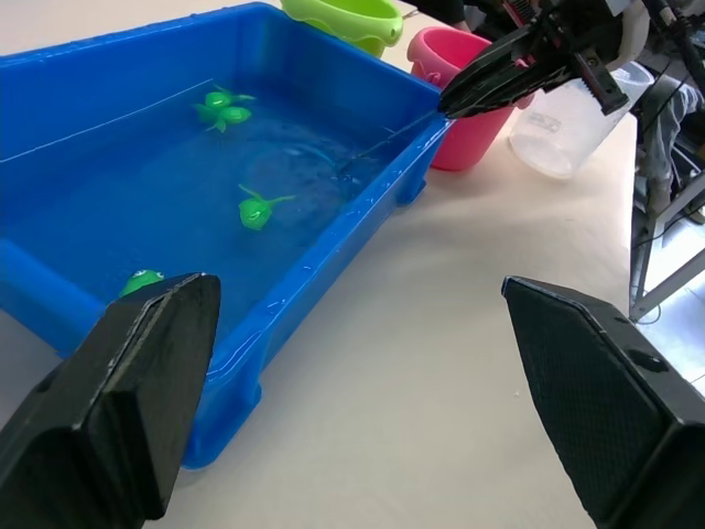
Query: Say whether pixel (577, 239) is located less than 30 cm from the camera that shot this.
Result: Nope.
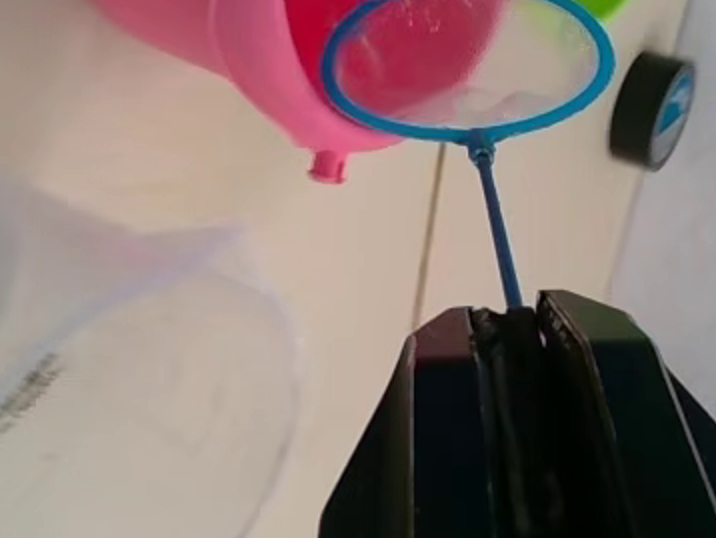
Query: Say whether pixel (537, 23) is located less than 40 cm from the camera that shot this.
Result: Yep.
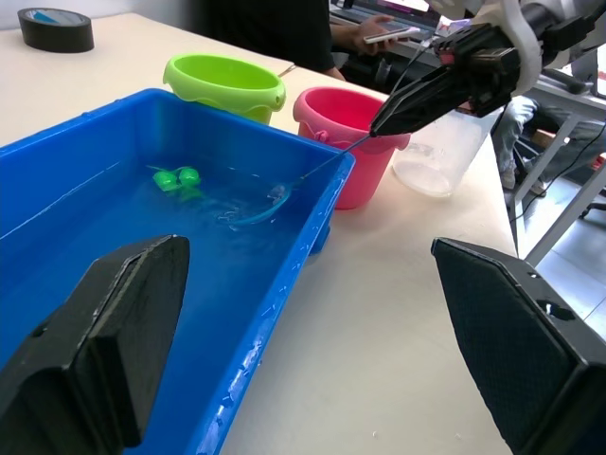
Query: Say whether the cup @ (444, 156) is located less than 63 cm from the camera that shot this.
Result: Yep.
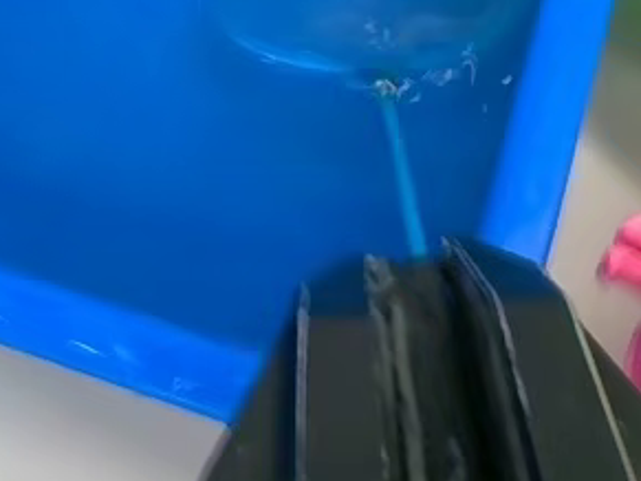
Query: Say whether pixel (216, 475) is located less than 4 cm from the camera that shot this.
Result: Nope.
